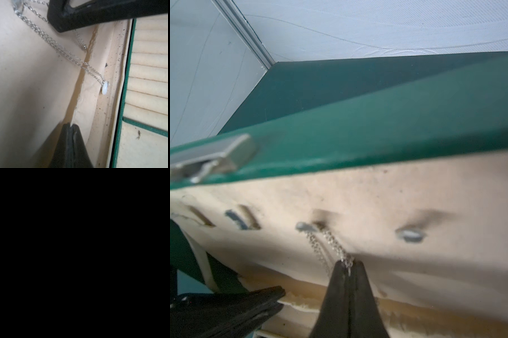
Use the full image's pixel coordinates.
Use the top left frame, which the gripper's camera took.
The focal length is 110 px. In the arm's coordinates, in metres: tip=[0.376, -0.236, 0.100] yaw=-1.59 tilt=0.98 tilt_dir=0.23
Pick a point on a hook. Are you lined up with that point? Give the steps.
Hook: pixel (16, 3)
Going straight down, the gripper lands at: (85, 130)
Error right in the image ≈ -0.012 m
Error up in the image ≈ 0.070 m
Image right, in the arm's axes = (cos(yaw), sin(yaw)) = (cos(-1.59), sin(-1.59)) = (-0.019, -1.000)
Image up, in the arm's axes = (-sin(yaw), cos(yaw)) = (1.000, -0.019)
Move = error right · image right + error up · image up = -0.012 · (-0.019, -1.000) + 0.070 · (1.000, -0.019) = (0.070, 0.011) m
Goal = tip + move = (0.376, -0.236) + (0.070, 0.011) = (0.446, -0.225) m
Distance to move = √(0.070² + 0.011²) = 0.071 m
Lined up (within 0.02 m)? 0.071 ≥ 0.02, so no
